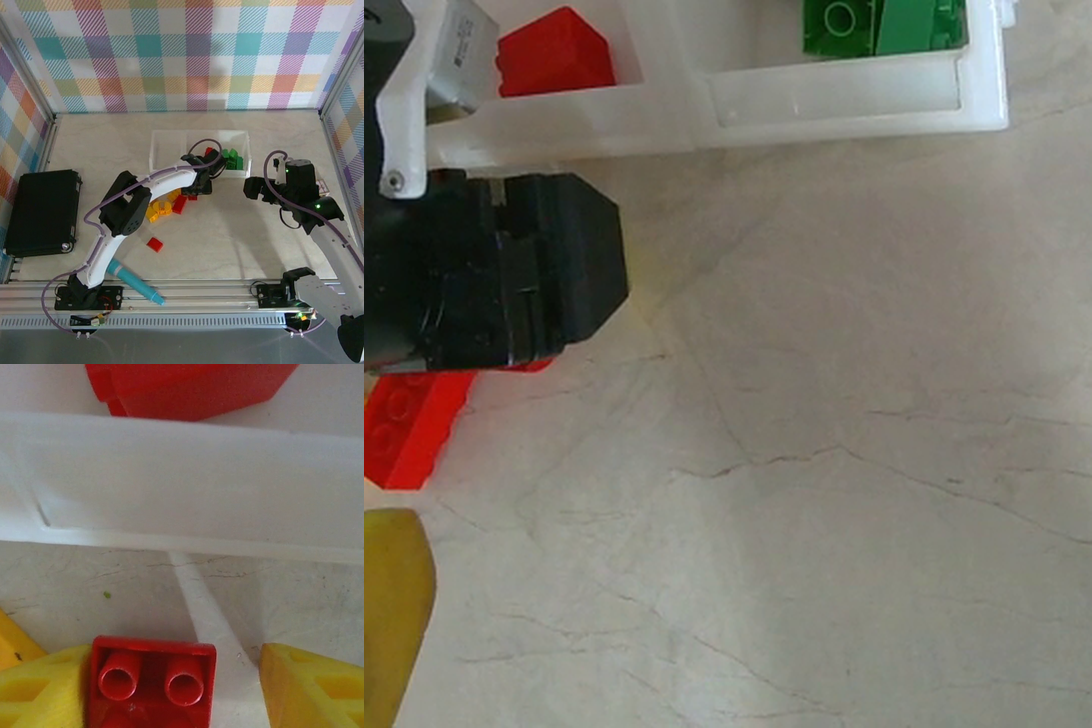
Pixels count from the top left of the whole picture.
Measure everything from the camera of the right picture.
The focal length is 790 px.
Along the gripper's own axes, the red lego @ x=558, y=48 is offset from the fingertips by 0.11 m to the left, 0.00 m up and 0.28 m forward.
